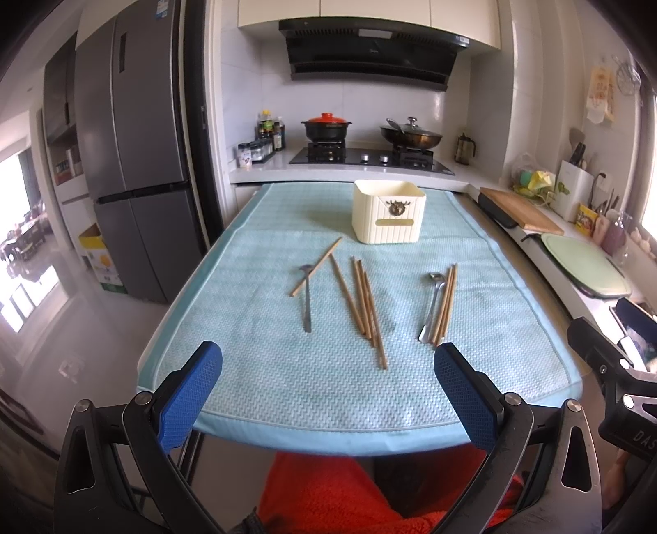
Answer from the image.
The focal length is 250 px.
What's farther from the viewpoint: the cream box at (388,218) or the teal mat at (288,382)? cream box
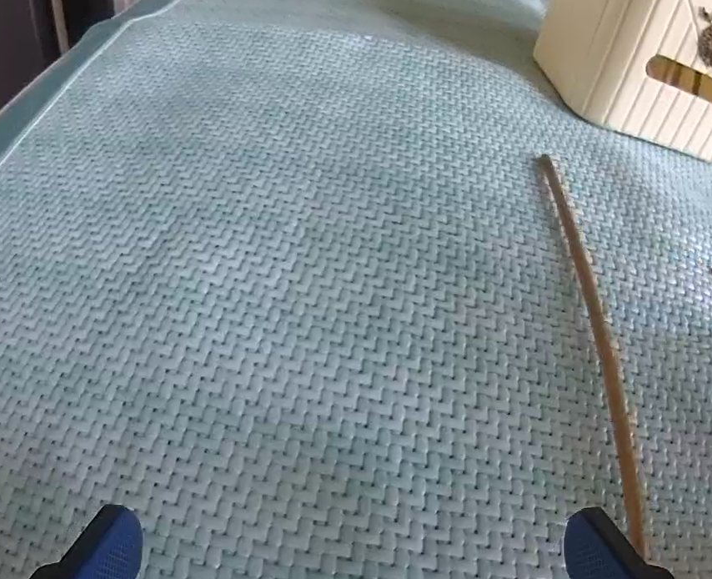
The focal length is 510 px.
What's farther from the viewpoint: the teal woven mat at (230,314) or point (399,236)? point (399,236)
